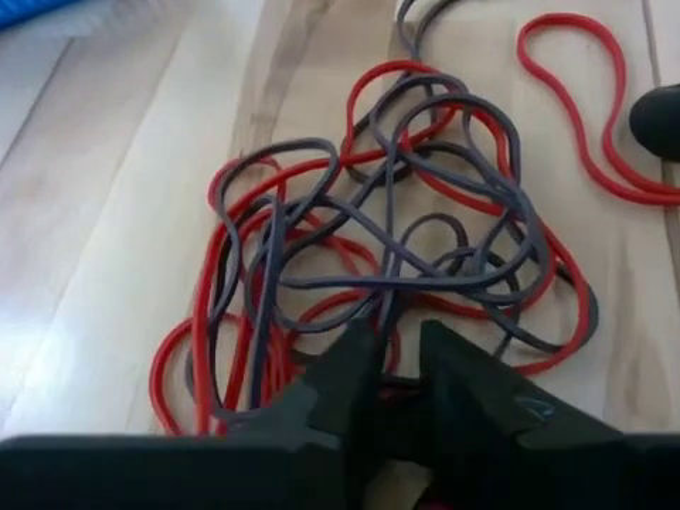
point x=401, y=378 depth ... 106 mm.
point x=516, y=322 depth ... 110 mm.
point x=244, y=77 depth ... 173 mm.
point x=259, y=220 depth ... 140 mm.
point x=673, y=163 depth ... 123 mm.
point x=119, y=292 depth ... 141 mm.
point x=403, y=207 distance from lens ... 133 mm.
